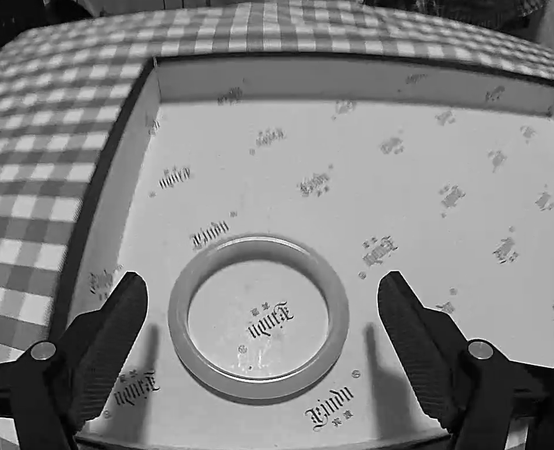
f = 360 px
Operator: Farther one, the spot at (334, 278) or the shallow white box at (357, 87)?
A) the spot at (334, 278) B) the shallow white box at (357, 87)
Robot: B)
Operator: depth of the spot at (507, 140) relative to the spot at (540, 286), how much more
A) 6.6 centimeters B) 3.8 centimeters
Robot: A)
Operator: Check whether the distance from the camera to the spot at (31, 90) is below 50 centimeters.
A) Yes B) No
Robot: A)
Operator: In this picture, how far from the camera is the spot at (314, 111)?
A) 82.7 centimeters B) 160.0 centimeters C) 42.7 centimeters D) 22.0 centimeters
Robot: D)
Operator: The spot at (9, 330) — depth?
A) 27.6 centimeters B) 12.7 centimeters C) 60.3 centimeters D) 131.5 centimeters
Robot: B)
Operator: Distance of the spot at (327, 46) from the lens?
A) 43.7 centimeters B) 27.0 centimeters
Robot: B)
